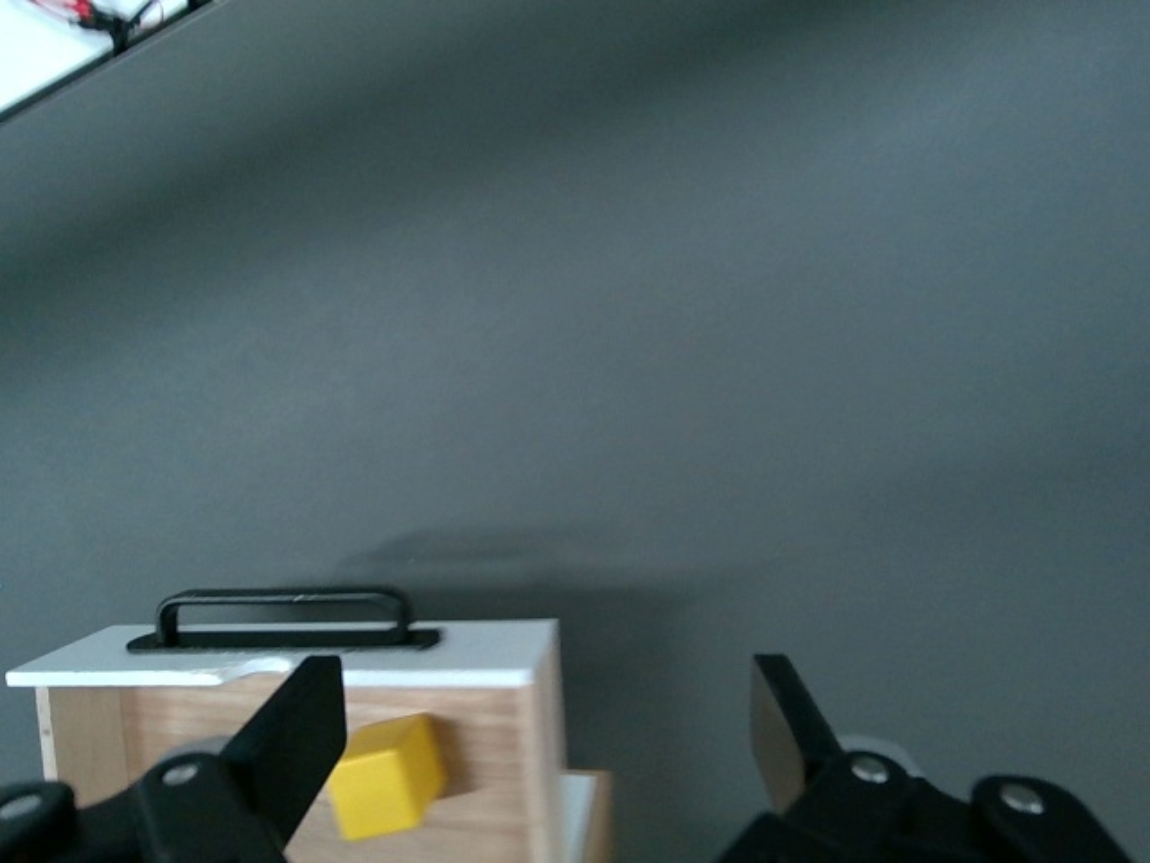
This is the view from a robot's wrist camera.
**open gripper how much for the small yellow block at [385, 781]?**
2.7 inches.

